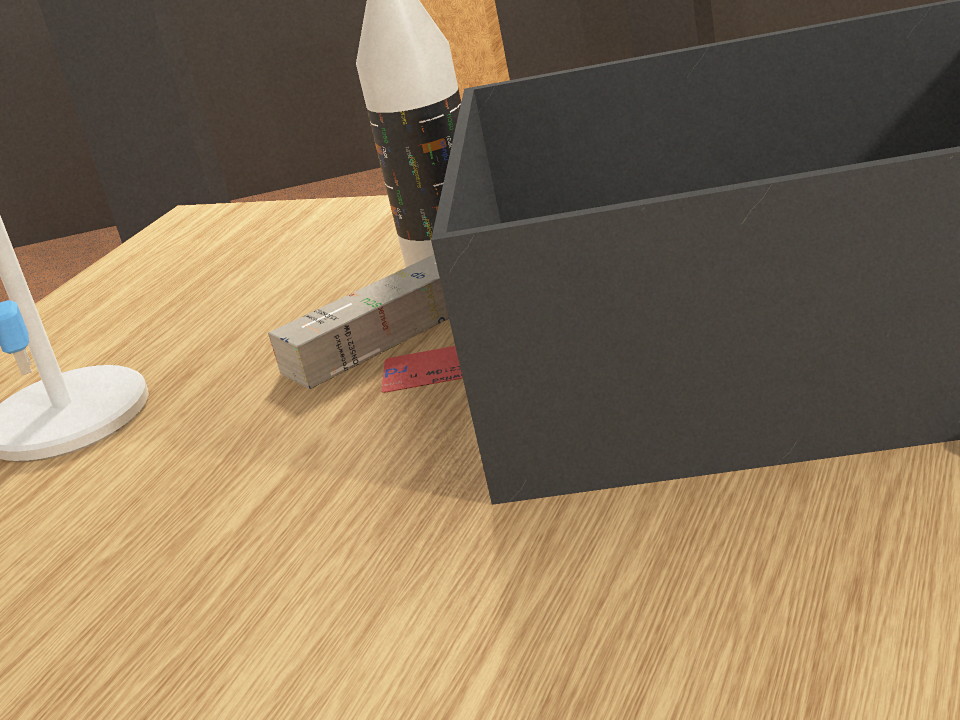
Which of the two, the plug at (14, 335) or the card at (421, 369), is further from the camera?

the card

Which of the point at (636, 417) and the box at (360, 325) is at the front, depth-wise?

the point at (636, 417)

Which lies at the greater depth: the point at (841, 85) or the point at (839, 326)?

the point at (841, 85)

Which sits in front relative to the camera, the point at (121, 282) or the point at (632, 647)?

the point at (632, 647)

From where the camera stands, is the point at (432, 114) or the point at (517, 400) closer?

the point at (517, 400)

Give me the direct distance from the box at (360, 325) to the point at (839, 326).

38.4 cm

